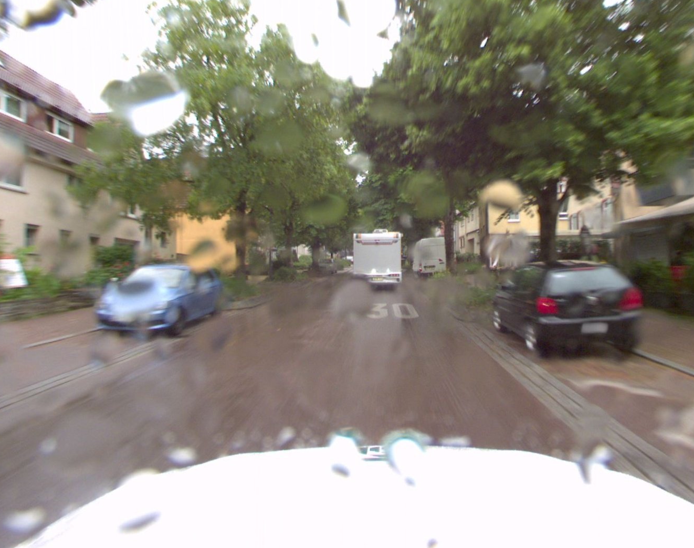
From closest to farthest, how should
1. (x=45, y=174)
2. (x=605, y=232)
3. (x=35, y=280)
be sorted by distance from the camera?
(x=35, y=280)
(x=45, y=174)
(x=605, y=232)

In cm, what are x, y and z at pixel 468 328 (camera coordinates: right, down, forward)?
(257, 112, 1062)

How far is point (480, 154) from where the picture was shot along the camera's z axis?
33.8ft

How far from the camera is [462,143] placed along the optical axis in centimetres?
1184

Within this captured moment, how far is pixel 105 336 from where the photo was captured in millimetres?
10523

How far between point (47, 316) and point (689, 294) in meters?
15.2

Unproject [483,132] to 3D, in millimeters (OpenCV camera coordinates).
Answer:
(3004, -3064, 10834)

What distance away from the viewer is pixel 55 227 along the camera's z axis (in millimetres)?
20682

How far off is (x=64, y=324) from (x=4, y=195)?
29.2 ft

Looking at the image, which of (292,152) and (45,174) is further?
(45,174)

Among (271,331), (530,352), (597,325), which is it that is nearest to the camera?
(597,325)

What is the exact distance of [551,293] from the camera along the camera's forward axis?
7.36 metres

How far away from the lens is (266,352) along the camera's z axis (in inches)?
332

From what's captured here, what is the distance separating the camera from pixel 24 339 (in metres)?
9.93

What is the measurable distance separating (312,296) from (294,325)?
8856 mm

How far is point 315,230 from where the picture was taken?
129ft

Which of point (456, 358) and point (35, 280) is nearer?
point (456, 358)

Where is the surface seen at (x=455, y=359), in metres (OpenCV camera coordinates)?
(1.61, 1.22, 7.43)

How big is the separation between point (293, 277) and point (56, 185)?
12.5 meters

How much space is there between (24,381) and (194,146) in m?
13.0

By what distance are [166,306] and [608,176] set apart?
10.6m

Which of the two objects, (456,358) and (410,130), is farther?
(410,130)

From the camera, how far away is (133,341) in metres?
10.1
